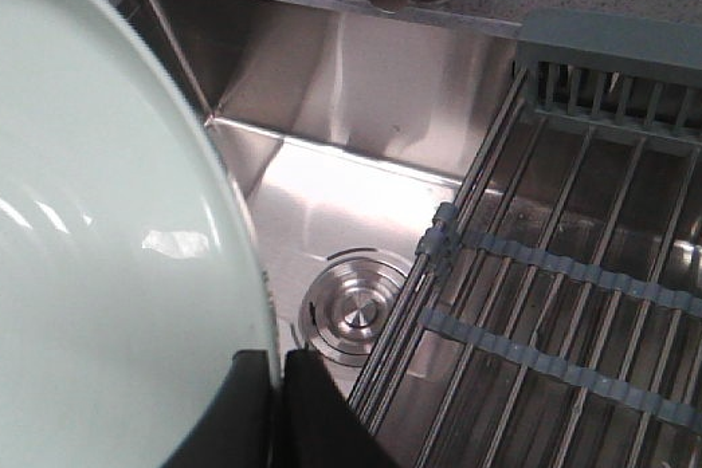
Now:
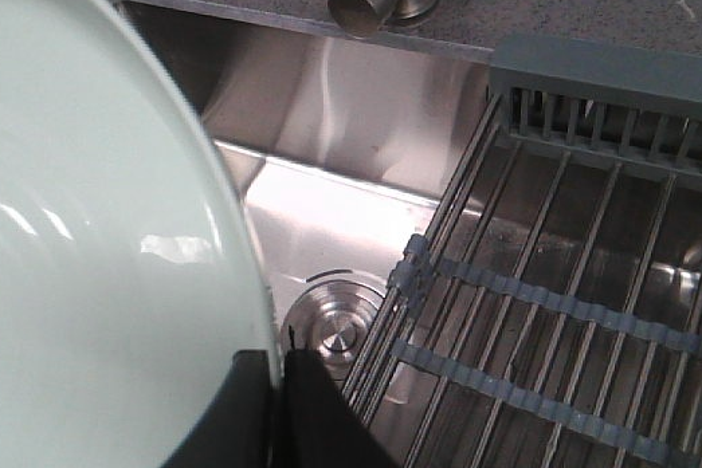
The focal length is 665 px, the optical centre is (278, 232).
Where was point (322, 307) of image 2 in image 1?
[343, 284]
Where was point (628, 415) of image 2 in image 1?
[654, 379]
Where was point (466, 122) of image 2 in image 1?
[488, 100]
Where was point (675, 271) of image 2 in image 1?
[694, 249]
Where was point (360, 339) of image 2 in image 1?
[381, 315]
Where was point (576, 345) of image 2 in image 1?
[600, 314]
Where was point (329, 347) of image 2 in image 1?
[349, 323]
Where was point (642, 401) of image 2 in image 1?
[667, 367]
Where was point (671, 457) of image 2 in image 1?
[696, 420]
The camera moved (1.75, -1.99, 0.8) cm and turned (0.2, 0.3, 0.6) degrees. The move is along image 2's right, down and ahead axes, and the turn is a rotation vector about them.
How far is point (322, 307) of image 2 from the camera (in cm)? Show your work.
Match in image 1: (343, 284)
Lens distortion: small
Corrected for the turn = (343, 284) rotated by (-0.2, -0.3, -0.6) degrees = (340, 286)
Parallax in y = 286 - 307 = -21 px
Pixels from centre = 286 - 232 = 54 px
Depth = (focal length * move down - pixels from centre * move ahead) / parallax = (665 * (-1.99) - 54 * 0.8) / (-21) = (-1323.35 - 43.2) / (-21) = -1366.55 / (-21) = 65.1 cm
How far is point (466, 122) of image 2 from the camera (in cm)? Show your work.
Match in image 1: (488, 100)
Lens distortion: small
Corrected for the turn = (488, 100) rotated by (-0.2, -0.3, -0.6) degrees = (483, 100)
Parallax in y = 100 - 122 = -22 px
Pixels from centre = 100 - 232 = -132 px
Depth = (focal length * move down - pixels from centre * move ahead) / parallax = (665 * (-1.99) - (-132) * 0.8) / (-22) = (-1323.35 - (-105.6)) / (-22) = -1217.75 / (-22) = 55.4 cm
